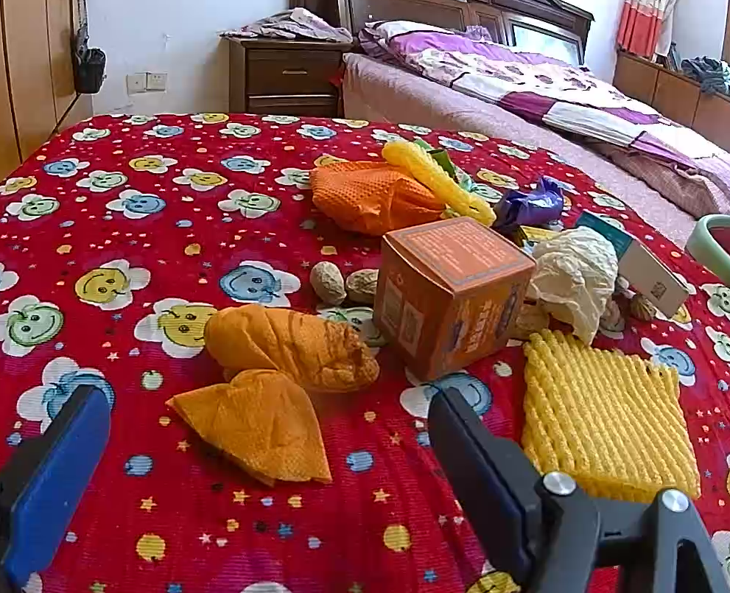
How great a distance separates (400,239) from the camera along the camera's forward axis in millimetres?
176

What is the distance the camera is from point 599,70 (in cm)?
272.8

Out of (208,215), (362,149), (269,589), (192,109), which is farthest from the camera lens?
(192,109)

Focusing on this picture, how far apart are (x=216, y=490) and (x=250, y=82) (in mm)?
1717

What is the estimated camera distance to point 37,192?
251 mm

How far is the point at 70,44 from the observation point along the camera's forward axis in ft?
3.52

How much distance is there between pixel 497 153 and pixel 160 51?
1.75 metres

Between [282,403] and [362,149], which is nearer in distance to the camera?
[282,403]

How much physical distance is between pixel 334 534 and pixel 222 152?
1.031ft

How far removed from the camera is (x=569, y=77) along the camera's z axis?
1.85 meters

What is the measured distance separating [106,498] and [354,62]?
71.65 inches

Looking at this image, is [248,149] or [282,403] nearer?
[282,403]

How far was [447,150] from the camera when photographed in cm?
42.8

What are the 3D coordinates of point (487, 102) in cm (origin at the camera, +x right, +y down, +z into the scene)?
(39.3, -57.0, 125.4)

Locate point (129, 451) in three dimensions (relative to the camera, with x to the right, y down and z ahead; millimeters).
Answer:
(-74, 52, 127)

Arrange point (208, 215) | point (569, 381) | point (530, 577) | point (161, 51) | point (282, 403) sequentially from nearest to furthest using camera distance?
point (530, 577)
point (282, 403)
point (569, 381)
point (208, 215)
point (161, 51)

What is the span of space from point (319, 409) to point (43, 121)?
1098 mm

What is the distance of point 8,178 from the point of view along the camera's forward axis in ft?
0.87

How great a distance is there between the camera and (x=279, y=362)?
14.6cm

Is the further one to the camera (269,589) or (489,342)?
(489,342)

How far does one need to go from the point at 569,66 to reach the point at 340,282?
2.61 meters

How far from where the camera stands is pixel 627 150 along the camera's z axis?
3.046ft

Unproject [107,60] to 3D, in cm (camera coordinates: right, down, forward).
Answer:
(-104.6, -100.5, 149.7)
